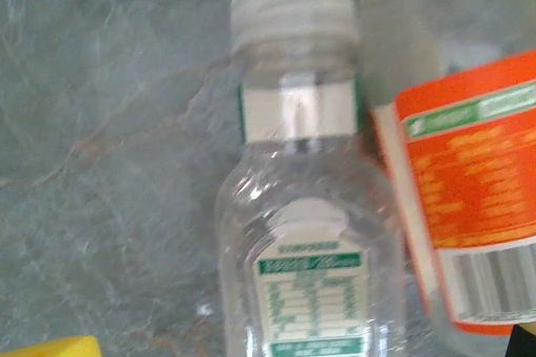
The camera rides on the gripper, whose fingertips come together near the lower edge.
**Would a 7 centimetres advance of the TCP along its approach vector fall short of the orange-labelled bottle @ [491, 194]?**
no

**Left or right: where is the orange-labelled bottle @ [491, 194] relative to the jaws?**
right

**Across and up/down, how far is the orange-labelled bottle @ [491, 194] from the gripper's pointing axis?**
right by 5.1 centimetres, up by 2.3 centimetres

